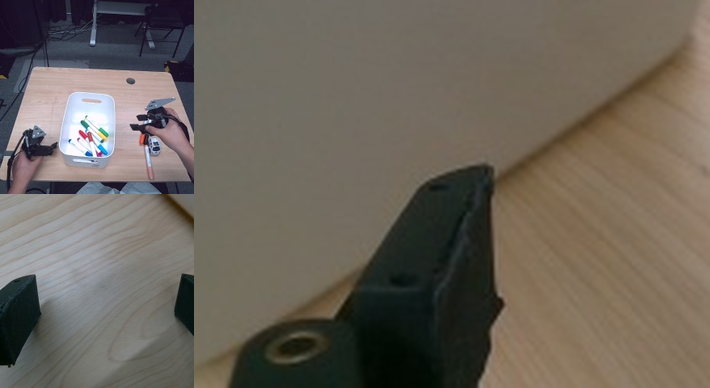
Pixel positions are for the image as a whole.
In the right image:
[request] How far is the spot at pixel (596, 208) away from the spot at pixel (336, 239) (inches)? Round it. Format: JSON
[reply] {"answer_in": 4}
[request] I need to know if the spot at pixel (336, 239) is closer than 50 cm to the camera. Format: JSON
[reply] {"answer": true}
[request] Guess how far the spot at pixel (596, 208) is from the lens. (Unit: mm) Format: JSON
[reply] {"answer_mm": 242}
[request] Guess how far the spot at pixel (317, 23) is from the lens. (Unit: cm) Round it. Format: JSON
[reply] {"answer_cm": 14}
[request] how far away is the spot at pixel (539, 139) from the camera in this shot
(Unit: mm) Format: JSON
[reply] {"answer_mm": 231}
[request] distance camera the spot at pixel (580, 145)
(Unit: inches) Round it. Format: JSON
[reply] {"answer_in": 10}
